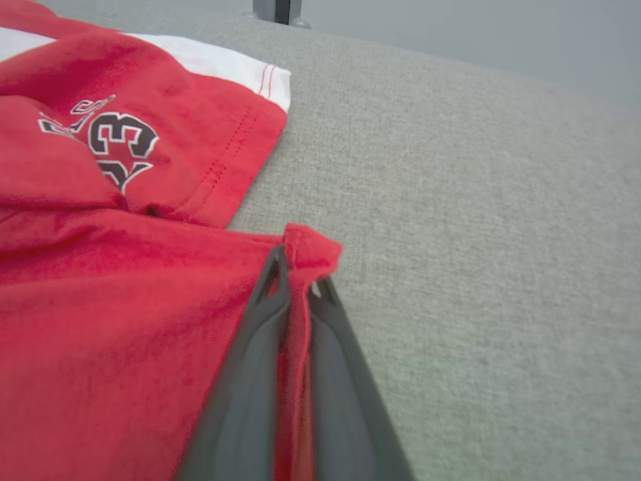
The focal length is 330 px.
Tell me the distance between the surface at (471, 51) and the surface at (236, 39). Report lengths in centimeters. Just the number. 45.3
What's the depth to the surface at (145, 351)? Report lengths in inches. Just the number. 3.4
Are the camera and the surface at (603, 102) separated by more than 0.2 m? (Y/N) Y
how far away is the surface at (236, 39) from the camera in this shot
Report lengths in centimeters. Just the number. 21.0
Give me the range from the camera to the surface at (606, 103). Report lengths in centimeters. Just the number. 25.9
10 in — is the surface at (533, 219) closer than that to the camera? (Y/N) Y
